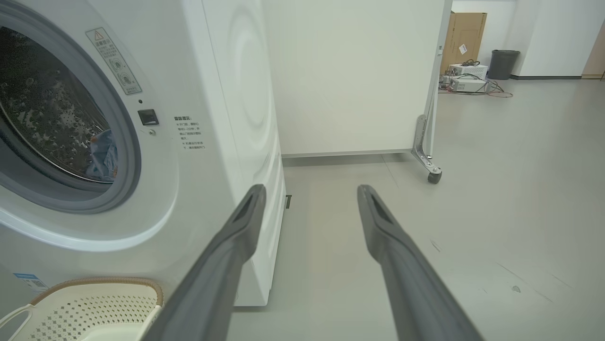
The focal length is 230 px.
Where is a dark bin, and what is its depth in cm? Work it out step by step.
Pixel: (503, 63)
Edge pixels: (490, 61), (514, 67)
Apparent span = sqrt((514 - 490)^2 + (67 - 61)^2) = 25 px
Physical span ≈ 29.2 cm
Depth = focal length * physical span / apparent span = 230 * 29.2 / 25 = 268.6 cm
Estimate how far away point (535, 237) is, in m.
0.692
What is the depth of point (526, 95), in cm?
203.5
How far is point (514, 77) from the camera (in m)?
2.623
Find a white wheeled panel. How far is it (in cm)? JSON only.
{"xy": [354, 70], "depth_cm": 86.8}
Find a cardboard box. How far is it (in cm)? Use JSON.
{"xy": [468, 33], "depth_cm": 257.8}
